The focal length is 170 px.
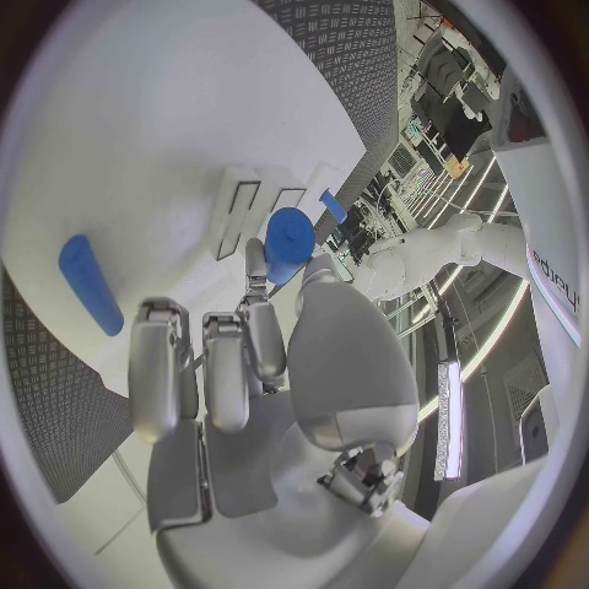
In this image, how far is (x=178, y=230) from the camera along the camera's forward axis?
3.14 inches

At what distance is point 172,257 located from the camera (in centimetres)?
8.8

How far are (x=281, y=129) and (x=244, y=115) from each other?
0.104 ft

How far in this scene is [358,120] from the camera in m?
0.143

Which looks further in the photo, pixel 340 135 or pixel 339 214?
pixel 339 214

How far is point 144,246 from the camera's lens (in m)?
0.065

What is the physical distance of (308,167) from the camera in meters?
0.142

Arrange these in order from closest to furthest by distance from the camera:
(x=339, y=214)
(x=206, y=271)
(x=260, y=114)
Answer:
1. (x=260, y=114)
2. (x=206, y=271)
3. (x=339, y=214)

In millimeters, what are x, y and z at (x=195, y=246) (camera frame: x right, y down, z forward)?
(-64, -26, 101)

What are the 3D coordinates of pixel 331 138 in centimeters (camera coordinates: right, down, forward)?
(4.2, -12.2, 13.2)

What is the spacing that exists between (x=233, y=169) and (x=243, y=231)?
41 millimetres

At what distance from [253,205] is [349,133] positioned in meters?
0.144

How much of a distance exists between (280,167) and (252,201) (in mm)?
38

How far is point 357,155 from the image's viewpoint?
21.7 cm

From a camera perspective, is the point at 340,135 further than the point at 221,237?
Yes

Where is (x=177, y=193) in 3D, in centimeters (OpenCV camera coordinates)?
(-5.4, -3.9, 6.4)

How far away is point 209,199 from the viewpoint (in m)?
0.084

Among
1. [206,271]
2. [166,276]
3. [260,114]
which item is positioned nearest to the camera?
[260,114]

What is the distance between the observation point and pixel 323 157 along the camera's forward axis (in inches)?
5.81

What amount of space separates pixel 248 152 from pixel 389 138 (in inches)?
16.06

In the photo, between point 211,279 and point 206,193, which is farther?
point 211,279

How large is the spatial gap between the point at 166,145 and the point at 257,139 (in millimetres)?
51

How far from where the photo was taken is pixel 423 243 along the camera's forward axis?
30.5 centimetres
